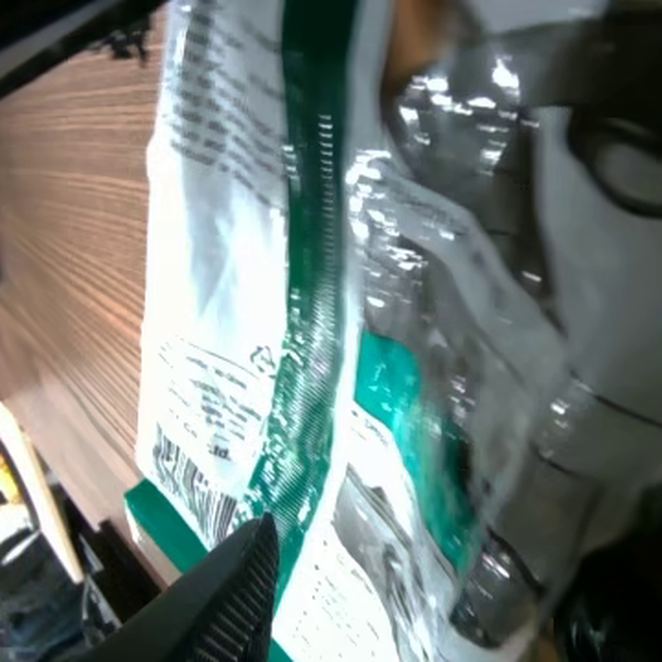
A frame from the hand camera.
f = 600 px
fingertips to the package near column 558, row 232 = 5.5 cm
